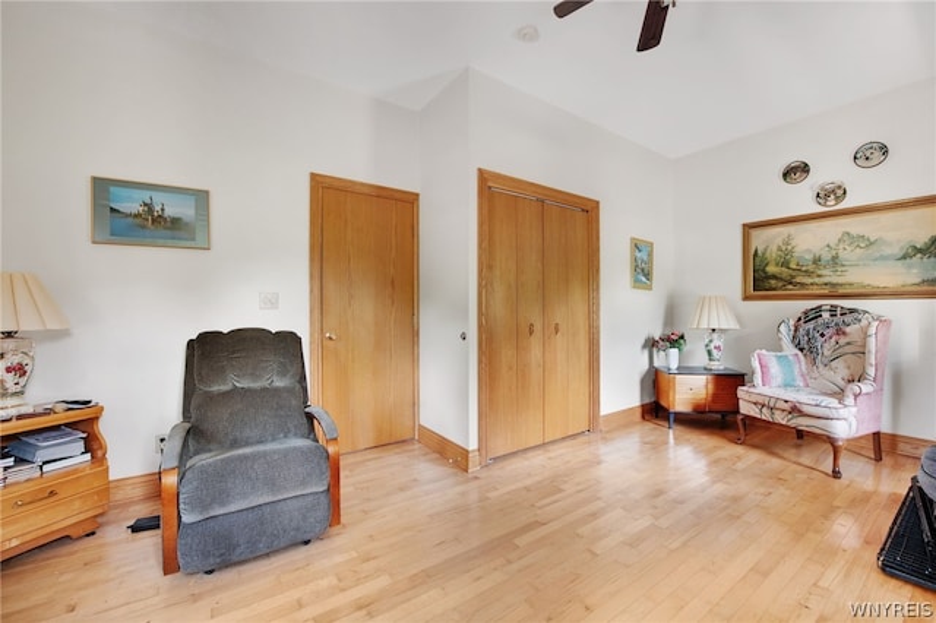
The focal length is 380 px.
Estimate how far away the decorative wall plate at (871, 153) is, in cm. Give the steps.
Edge pixels: (853, 154), (889, 154)
Actual span ≈ 29.2 cm
Span in pixels = 889 - 853 = 36 px
Depth = focal length · actual span / span in pixels = 380 · 29.2 / 36 = 308.2 cm
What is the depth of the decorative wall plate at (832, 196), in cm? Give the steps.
Edge pixels: (814, 195), (847, 195)
Actual span ≈ 28.4 cm
Span in pixels = 847 - 814 = 33 px
Depth = focal length · actual span / span in pixels = 380 · 28.4 / 33 = 327.0 cm
